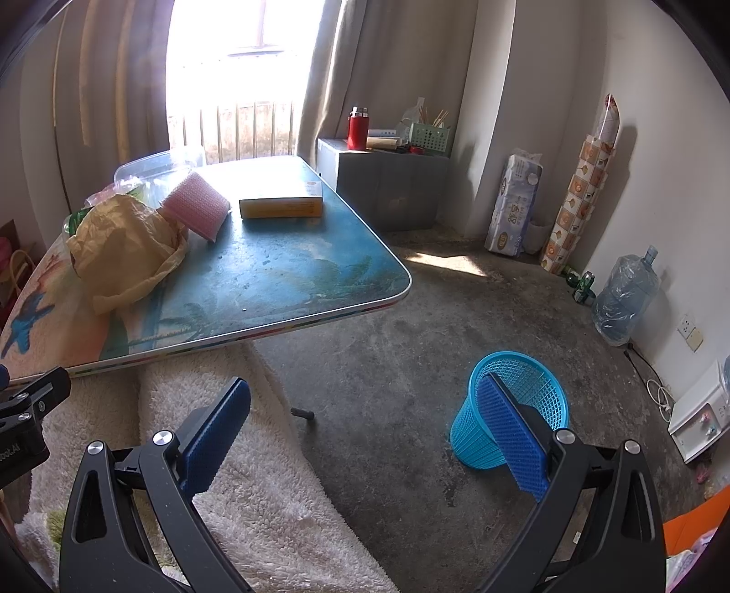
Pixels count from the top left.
depth reading for the spot at pixel (321,121):
116.4 centimetres
the spot at pixel (380,211)–the spot at pixel (383,239) distance:
13.0 centimetres
the spot at pixel (252,176) depth value:
50.8 centimetres
camera range to the spot at pixel (383,239):
129.7 centimetres
depth of the spot at pixel (130,275):
22.0 centimetres
true distance the spot at pixel (130,275) to the spot at pixel (321,121):
127.6 centimetres
